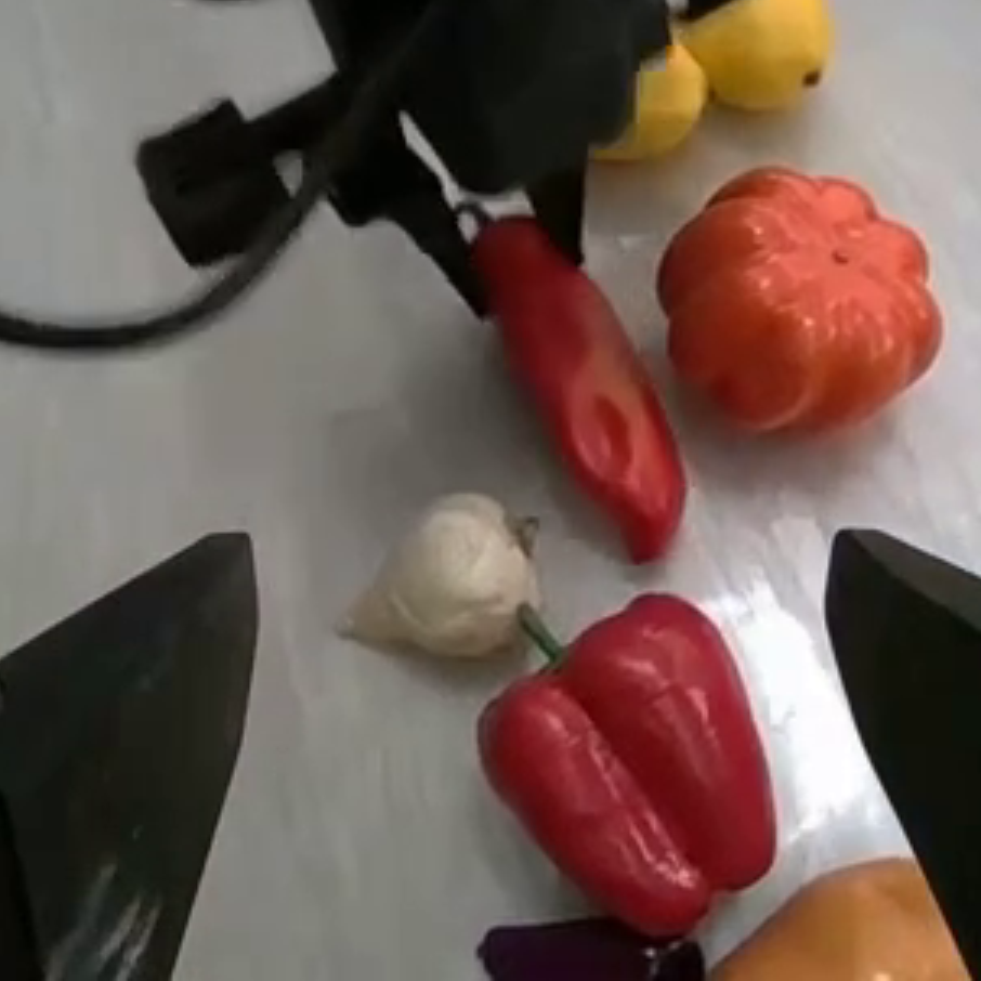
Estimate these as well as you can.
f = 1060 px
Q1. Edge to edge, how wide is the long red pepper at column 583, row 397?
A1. 3.4cm.

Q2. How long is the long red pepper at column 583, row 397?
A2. 11.2cm.

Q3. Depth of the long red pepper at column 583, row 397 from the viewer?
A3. 31.8cm.

